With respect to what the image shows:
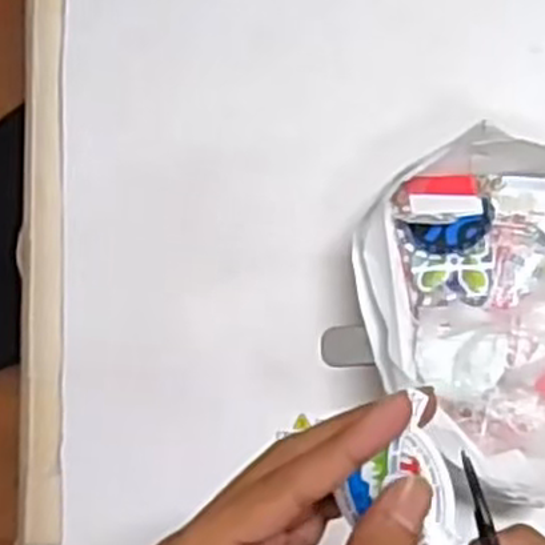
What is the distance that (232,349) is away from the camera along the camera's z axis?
57.7cm

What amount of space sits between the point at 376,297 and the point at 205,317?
4.65 inches

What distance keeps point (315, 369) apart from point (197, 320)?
77 mm

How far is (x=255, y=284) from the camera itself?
0.584 metres

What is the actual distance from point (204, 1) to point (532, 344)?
302 mm

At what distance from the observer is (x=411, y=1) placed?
2.020 feet

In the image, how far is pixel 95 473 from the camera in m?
0.560

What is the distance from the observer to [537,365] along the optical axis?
531 mm

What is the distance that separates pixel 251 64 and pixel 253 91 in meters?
0.019

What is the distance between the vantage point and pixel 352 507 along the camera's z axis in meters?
0.325

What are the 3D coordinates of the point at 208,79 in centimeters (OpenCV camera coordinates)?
(-3.9, -12.1, 61.7)

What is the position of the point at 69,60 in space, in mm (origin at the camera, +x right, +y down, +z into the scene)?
(-124, -131, 626)

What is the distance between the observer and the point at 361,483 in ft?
1.068

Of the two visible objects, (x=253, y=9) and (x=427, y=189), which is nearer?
(x=427, y=189)

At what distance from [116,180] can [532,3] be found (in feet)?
0.933

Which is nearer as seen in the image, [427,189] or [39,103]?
[427,189]

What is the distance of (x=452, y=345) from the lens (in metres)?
0.534

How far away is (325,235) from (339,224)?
1.0 centimetres

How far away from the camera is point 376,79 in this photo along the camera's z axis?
606mm

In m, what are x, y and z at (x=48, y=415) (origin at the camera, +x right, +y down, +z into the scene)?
(-0.128, 0.083, 0.570)

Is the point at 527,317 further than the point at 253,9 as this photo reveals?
No
